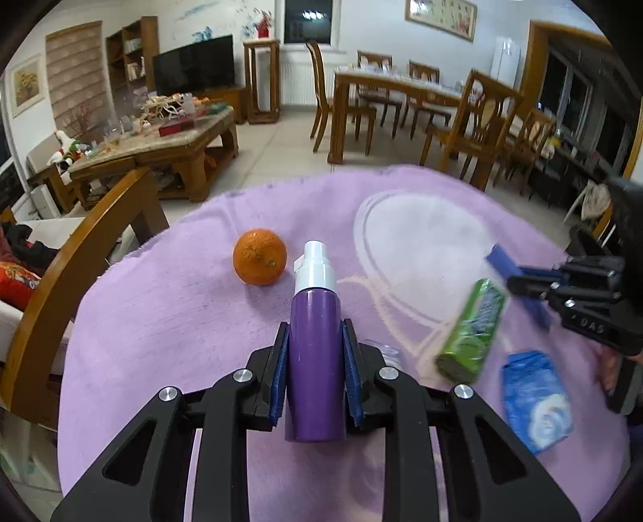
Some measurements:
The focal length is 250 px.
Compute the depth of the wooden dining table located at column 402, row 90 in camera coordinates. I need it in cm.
Roughly 127.3 cm.
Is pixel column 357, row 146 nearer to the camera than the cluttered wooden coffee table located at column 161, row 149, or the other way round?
Pretty sure it's the cluttered wooden coffee table located at column 161, row 149.
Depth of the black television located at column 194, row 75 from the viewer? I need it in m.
2.064 m, roughly.
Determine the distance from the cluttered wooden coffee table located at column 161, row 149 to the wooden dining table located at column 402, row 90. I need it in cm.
155.7 cm
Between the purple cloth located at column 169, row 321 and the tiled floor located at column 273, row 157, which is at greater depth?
My answer is the tiled floor.
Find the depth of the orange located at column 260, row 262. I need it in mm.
Roughly 150 mm.
